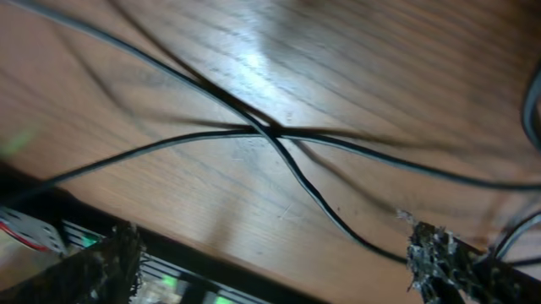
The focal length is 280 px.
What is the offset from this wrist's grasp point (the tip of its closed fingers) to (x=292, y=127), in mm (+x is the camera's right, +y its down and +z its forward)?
(14, -48, 60)

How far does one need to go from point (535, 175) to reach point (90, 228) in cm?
35.4

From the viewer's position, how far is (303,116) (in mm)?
148

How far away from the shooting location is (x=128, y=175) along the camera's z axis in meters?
0.226

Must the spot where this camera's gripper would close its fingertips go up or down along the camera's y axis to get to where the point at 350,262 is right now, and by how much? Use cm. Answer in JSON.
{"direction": "down", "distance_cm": 5.8}

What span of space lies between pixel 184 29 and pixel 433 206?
0.173m

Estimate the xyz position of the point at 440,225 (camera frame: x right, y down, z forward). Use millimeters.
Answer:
(111, 48, 175)

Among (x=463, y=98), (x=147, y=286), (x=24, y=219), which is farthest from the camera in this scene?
(x=147, y=286)

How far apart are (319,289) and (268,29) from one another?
24.7 cm

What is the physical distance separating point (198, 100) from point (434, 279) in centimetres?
13.7

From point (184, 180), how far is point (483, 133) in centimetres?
18.8

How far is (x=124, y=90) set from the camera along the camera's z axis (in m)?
0.168

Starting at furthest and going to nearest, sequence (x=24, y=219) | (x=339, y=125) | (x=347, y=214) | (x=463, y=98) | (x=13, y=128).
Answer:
(x=24, y=219), (x=13, y=128), (x=347, y=214), (x=339, y=125), (x=463, y=98)

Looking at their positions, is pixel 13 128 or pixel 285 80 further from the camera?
pixel 13 128

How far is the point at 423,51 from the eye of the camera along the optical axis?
0.373ft

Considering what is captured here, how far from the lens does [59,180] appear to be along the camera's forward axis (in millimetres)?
261

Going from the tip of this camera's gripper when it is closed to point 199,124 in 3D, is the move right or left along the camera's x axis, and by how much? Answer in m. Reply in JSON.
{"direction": "left", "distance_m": 0.042}

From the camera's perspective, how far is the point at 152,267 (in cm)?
29.3

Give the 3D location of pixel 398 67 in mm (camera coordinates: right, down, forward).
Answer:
(58, -37, 120)

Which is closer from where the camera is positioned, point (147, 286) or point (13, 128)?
point (13, 128)

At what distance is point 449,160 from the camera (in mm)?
143

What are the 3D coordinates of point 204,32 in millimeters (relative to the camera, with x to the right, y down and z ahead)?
(-31, -57, 132)

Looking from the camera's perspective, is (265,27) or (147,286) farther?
(147,286)

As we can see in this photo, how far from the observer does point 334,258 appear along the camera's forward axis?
230 millimetres

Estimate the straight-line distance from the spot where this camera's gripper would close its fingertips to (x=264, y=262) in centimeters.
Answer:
18.3

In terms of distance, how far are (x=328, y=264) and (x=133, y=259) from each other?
18.7cm

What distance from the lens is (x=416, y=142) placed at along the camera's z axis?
0.464 feet
